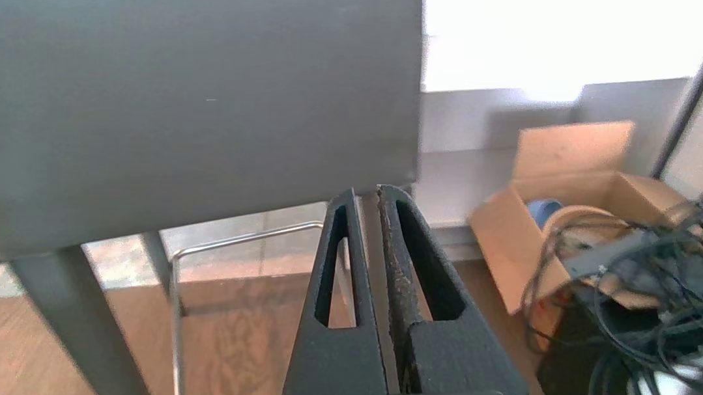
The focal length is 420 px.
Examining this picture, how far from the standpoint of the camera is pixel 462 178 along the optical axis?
3.676 feet

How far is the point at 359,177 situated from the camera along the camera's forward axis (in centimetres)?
38.1

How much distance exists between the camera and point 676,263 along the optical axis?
1.926 ft

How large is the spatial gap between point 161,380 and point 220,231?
0.45 m

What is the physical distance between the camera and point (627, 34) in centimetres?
80.5

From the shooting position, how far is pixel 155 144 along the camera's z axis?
1.054 ft

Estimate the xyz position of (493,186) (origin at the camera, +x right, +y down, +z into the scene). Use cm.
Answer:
(36.1, -2.8, 108.3)

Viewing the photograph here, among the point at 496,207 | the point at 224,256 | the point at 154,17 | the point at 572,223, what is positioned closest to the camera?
the point at 154,17

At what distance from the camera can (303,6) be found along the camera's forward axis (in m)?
0.30

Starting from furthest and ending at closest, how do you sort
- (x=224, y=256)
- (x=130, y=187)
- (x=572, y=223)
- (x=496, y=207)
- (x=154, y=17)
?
(x=224, y=256) → (x=496, y=207) → (x=572, y=223) → (x=130, y=187) → (x=154, y=17)

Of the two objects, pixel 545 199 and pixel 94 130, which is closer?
pixel 94 130

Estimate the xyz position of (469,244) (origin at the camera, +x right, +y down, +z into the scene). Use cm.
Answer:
(30.9, 12.3, 111.2)

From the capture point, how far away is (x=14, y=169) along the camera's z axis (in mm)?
302

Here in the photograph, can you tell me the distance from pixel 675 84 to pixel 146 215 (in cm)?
99.3

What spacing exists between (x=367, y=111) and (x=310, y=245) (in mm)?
825

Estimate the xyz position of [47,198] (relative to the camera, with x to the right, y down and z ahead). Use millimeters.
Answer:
(-236, 0, 319)

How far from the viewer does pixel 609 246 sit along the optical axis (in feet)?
2.43

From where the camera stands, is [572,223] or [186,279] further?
[186,279]

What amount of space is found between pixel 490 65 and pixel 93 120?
711mm

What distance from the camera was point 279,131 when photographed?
342 millimetres

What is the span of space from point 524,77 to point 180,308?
898 mm

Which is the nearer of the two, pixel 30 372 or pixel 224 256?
pixel 30 372

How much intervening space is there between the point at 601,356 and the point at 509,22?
568 mm
